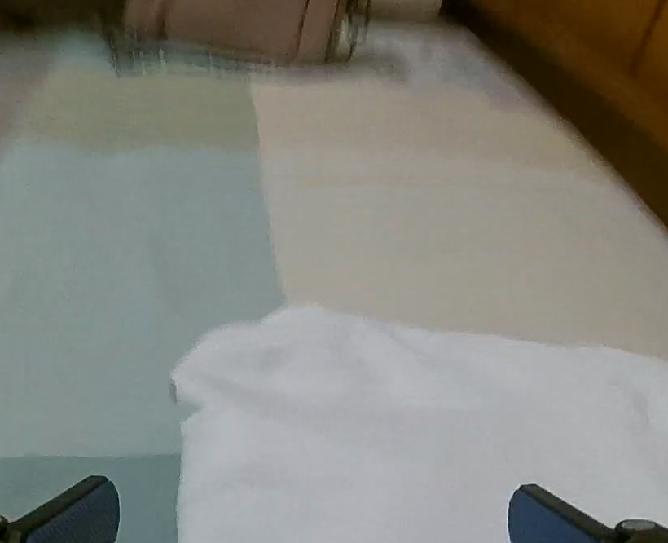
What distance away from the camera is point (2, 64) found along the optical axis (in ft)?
1.51

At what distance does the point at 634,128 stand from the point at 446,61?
0.25 metres

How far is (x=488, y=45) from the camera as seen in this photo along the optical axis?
0.72 metres

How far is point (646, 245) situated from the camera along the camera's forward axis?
413 millimetres

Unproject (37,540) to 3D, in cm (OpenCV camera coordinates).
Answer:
(-5.0, 4.4, 8.6)

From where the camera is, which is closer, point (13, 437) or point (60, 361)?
point (13, 437)

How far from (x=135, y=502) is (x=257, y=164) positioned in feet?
0.81

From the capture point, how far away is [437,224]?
36.4 centimetres

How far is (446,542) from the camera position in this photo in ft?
0.51

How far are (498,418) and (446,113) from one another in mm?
380

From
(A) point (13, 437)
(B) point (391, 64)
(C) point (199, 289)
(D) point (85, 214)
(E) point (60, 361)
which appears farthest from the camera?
(B) point (391, 64)

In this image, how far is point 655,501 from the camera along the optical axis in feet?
0.57

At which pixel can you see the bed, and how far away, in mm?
[77, 275], 268 mm

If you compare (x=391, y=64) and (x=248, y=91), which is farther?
(x=391, y=64)

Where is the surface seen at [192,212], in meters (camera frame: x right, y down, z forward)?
(-0.077, -0.033, 0.325)

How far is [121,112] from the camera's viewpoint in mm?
415

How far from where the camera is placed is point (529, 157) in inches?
19.16

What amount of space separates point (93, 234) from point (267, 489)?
18.8 cm
